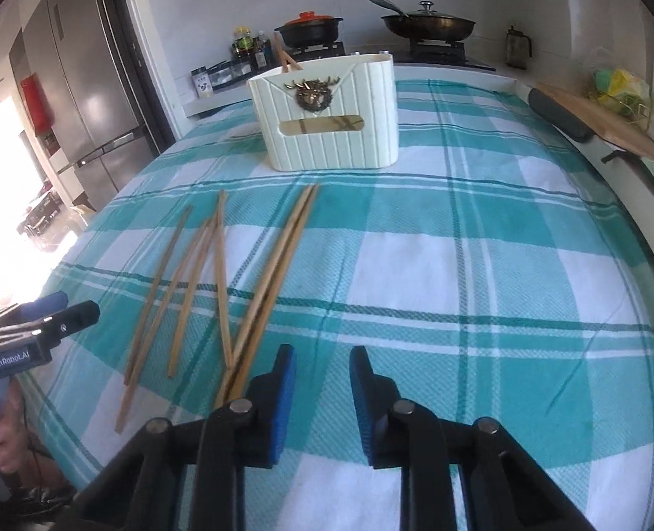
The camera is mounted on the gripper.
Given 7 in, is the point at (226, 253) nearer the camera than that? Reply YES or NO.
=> NO.
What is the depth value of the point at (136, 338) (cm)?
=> Roughly 19.1 cm.
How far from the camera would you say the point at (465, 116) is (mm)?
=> Close to 405 mm.
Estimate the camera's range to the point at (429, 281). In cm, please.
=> 18.8 cm or so.
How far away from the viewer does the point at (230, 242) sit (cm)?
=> Somewhere near 25.3 cm.
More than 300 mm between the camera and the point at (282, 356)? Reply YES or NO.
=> NO.
